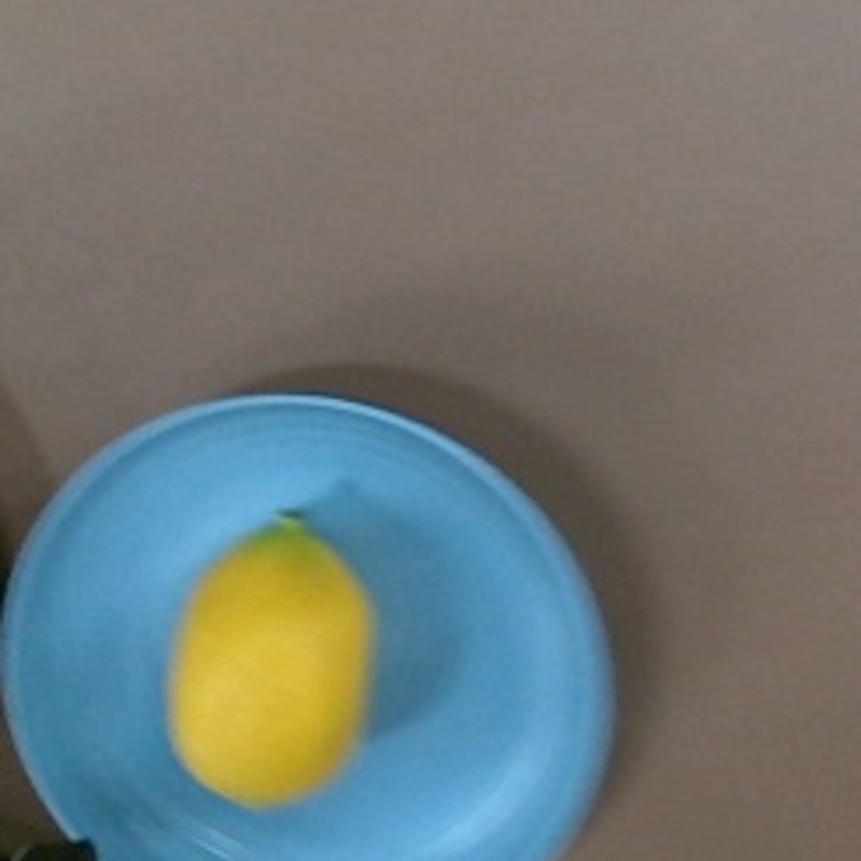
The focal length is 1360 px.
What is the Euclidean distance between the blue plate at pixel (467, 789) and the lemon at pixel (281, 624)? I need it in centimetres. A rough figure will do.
Roughly 10 centimetres
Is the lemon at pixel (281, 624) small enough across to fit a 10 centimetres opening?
Yes
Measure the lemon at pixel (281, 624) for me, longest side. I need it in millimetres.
Roughly 86 millimetres
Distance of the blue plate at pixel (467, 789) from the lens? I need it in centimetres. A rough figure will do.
Roughly 45 centimetres
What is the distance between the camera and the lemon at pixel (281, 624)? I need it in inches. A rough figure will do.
Roughly 16 inches
